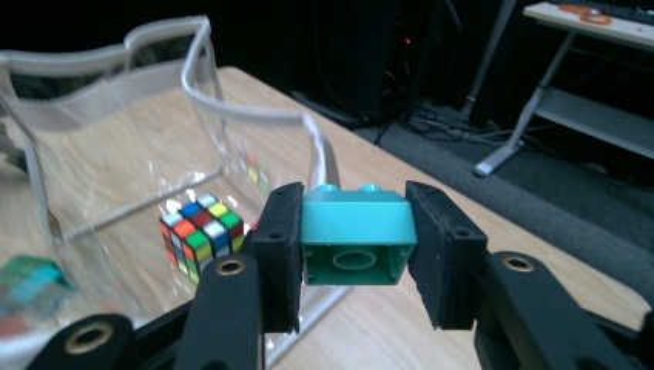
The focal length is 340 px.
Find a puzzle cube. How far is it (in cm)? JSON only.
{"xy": [202, 227], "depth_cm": 30.9}
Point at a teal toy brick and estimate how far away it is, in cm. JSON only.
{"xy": [357, 232], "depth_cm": 9.0}
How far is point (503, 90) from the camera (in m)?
1.907
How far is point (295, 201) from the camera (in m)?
0.091
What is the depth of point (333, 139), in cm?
55.8
